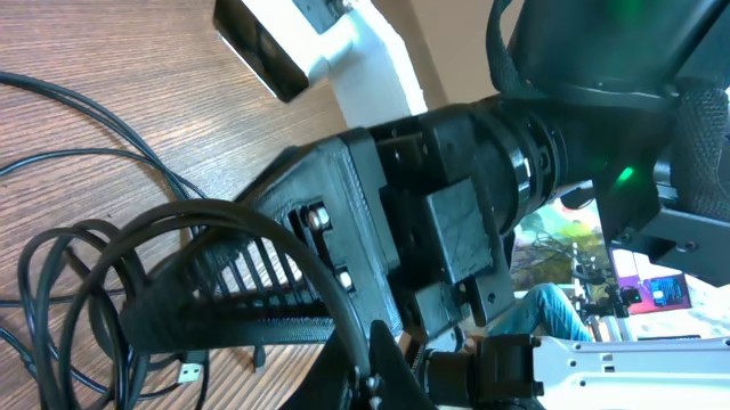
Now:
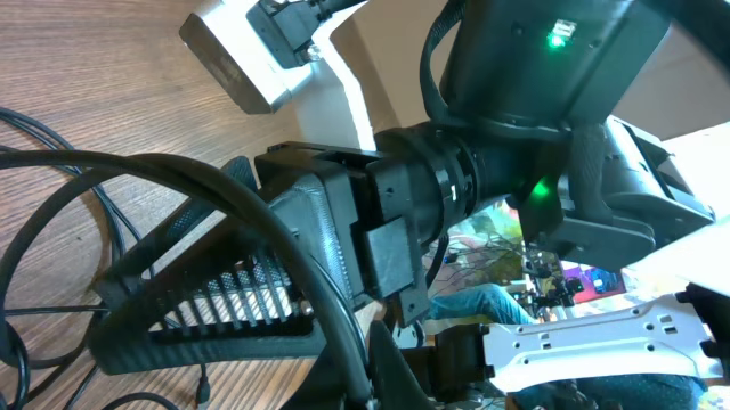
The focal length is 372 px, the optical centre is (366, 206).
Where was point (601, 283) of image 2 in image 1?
[662, 295]
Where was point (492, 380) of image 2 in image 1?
[539, 399]
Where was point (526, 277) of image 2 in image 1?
[575, 281]
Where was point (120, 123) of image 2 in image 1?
[158, 97]
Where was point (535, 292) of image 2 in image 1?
[584, 298]
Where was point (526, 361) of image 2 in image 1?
[582, 383]
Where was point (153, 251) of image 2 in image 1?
moved
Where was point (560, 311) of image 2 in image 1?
[612, 321]
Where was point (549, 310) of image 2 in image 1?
[598, 318]
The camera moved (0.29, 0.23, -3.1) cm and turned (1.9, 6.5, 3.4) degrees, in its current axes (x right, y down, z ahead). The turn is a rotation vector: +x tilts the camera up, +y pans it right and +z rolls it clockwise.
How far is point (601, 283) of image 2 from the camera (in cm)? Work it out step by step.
Match in image 1: (662, 295)
Lens distortion: small
Corrected for the turn = (662, 295) rotated by (-1.9, -6.5, -3.4) degrees = (605, 285)
Disparity in x = 605 - 601 = 4 px, too small to triangulate
Estimated depth ≈ 208.8 cm
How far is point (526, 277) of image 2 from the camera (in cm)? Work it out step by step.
Match in image 1: (575, 281)
Lens distortion: small
Corrected for the turn = (575, 281) rotated by (-1.9, -6.5, -3.4) degrees = (528, 279)
Disparity in x = 528 - 526 = 2 px, too small to triangulate
Estimated depth ≈ 218.3 cm
